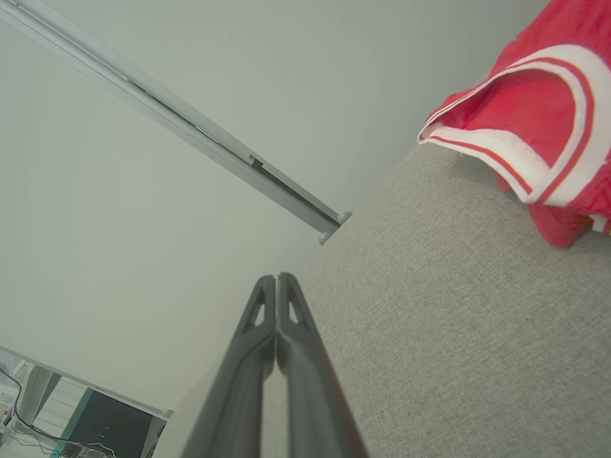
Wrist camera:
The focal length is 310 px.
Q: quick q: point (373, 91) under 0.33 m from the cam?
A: No.
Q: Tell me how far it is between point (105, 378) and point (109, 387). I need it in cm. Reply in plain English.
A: The actual distance between point (105, 378) and point (109, 387) is close to 4.8 cm.
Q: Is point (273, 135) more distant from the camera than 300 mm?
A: Yes.
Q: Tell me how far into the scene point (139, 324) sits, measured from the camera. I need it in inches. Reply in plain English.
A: From where the picture was taken, point (139, 324) is about 36.5 in away.
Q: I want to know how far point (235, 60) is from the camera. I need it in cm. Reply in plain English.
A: In camera coordinates, point (235, 60) has a depth of 63.2 cm.
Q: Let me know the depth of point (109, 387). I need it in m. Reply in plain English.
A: Point (109, 387) appears at a camera distance of 1.044 m.
